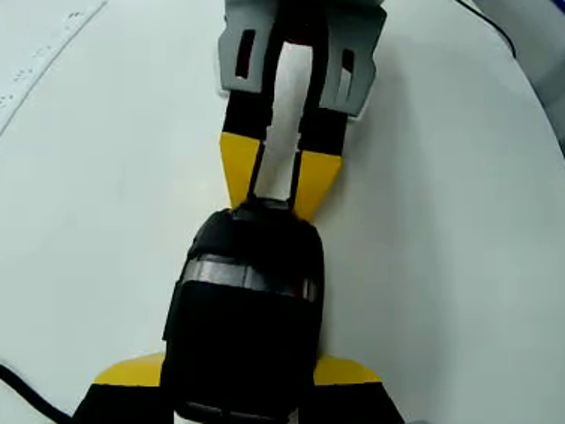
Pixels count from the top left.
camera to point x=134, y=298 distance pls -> About 16.1 centimeters from the camera.
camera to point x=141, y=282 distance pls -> About 16.6 centimeters from the camera.
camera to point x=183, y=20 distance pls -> About 28.3 centimeters from the camera.
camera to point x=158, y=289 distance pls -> About 16.5 centimeters from the camera.
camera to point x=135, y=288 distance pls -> About 16.3 centimeters from the camera.
